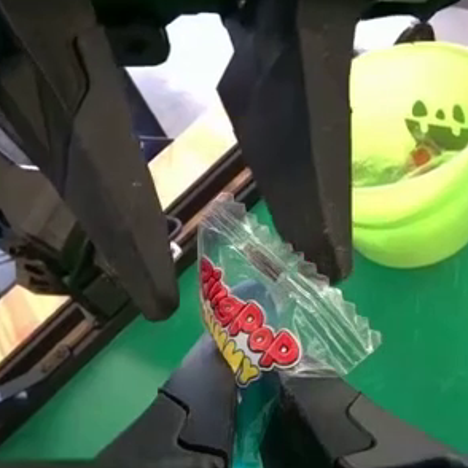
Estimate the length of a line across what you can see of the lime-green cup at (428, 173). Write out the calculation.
True span ≈ 16.4 cm
Edges: (428, 43), (428, 263)
Span in the image = 263 - 43 = 220 px
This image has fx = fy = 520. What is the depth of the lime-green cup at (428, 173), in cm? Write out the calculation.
Depth = focal length × true span / span in the image = 520 × 16.4 / 220 = 38.8 cm
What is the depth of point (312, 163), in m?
0.101
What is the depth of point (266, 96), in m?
0.118
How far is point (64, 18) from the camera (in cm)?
8.8
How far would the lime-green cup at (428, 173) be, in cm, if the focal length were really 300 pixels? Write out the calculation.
Depth = focal length × true span / span in the image = 300 × 16.4 / 220 = 22.4 cm
